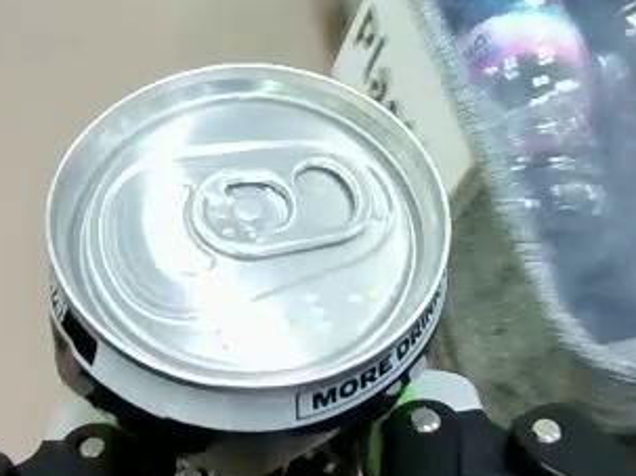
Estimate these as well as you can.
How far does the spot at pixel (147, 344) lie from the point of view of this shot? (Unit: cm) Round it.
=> Approx. 10cm
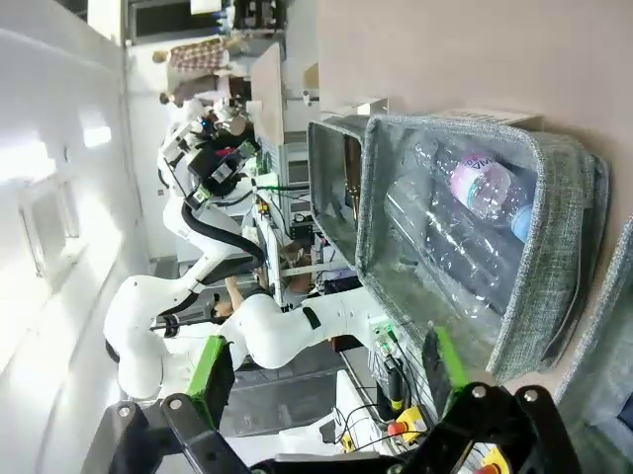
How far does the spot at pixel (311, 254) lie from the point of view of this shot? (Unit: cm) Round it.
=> Approx. 285cm
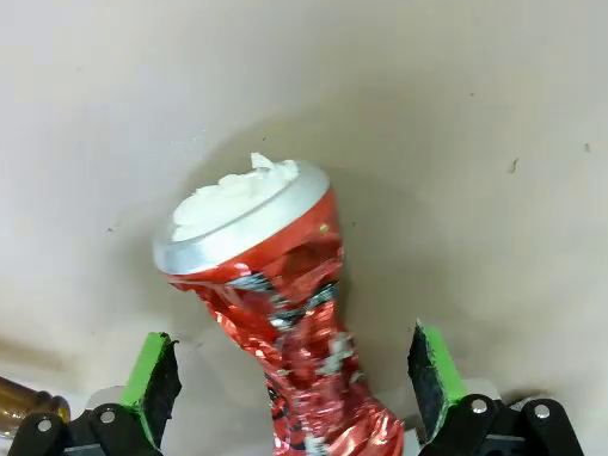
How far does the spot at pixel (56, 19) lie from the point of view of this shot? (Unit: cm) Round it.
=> Approx. 11cm
